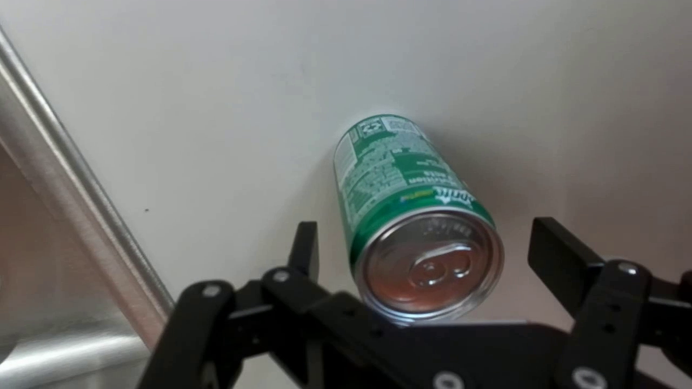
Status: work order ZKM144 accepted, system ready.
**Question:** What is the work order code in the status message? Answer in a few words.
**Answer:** ZKM144

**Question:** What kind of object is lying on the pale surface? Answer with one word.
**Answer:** Can

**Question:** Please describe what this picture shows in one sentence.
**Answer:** A green drink can lies on a pale surface between two black gripper fingers, with a shiny metal edge at the left.

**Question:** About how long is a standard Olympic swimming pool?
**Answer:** A standard Olympic swimming pool is 50 metres long.

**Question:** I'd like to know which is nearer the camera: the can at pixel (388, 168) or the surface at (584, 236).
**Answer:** The can at pixel (388, 168)

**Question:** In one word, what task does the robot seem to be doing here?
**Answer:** Grasping

